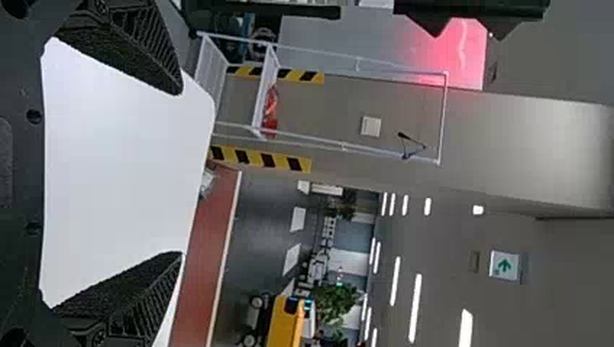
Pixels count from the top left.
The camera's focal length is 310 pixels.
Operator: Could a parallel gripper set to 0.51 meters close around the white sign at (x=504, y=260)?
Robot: Yep.
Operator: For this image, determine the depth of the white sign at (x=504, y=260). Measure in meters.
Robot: 2.74
